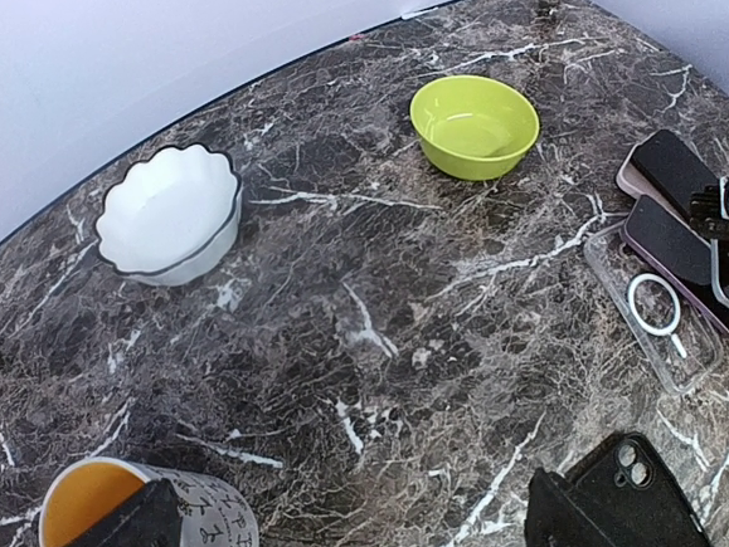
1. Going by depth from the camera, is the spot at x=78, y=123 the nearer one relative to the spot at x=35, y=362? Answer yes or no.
no
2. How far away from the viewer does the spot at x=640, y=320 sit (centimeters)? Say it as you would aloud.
thirty centimetres
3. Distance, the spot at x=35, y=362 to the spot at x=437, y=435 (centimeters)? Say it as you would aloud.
thirty-six centimetres
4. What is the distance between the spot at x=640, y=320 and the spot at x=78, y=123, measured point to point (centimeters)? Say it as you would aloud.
fifty-nine centimetres
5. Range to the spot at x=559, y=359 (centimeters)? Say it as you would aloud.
twenty-nine centimetres
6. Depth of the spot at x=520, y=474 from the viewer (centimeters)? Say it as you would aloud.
twenty-six centimetres
